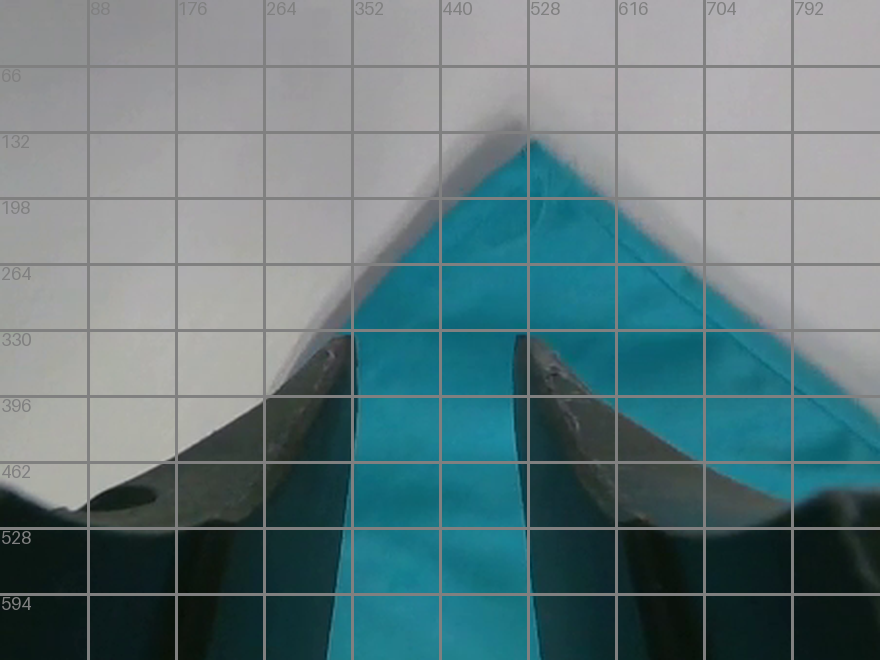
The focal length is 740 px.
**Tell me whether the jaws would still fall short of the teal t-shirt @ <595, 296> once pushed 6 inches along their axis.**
no

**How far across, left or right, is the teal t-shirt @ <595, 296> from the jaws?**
right 2.2 inches

